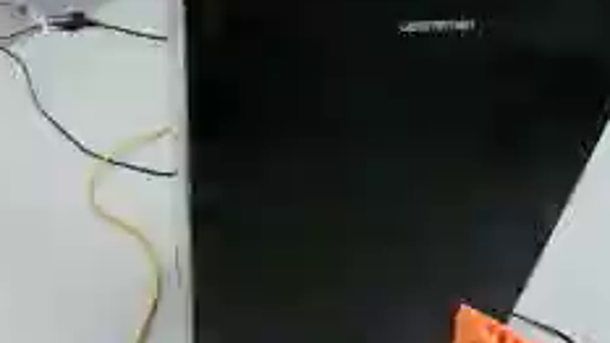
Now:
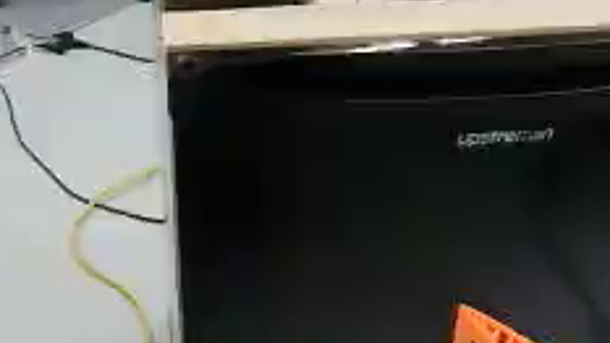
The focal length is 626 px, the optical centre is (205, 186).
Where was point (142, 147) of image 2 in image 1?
[152, 109]
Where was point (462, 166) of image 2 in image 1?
[406, 52]
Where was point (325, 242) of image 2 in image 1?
[303, 118]
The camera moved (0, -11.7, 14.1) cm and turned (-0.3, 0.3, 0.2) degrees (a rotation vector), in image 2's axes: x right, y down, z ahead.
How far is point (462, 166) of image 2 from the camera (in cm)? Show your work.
Match in image 1: (406, 52)
Lens distortion: small
With the camera's turn undone = (406, 52) rotated by (0.3, -0.3, -0.2) degrees = (402, 48)
Shift in y = 48 − 166 = -118 px
Pixels from centre = 48 − 186 = -138 px
Depth = (focal length × move down − pixels from centre × move ahead) / shift = (626 × (-11.7) − (-138) × 14.1) / (-118) = (-7324.2 − (-1945.8)) / (-118) = -5378.4 / (-118) = 45.6 cm
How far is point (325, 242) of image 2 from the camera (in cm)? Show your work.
Match in image 1: (303, 118)
Lens distortion: small
With the camera's turn undone = (303, 118) rotated by (0.3, -0.3, -0.2) degrees = (299, 114)
Shift in y = 114 − 242 = -128 px
Pixels from centre = 114 − 186 = -72 px
Depth = (focal length × move down − pixels from centre × move ahead) / shift = (626 × (-11.7) − (-72) × 14.1) / (-128) = (-7324.2 − (-1015.2)) / (-128) = -6309 / (-128) = 49.3 cm
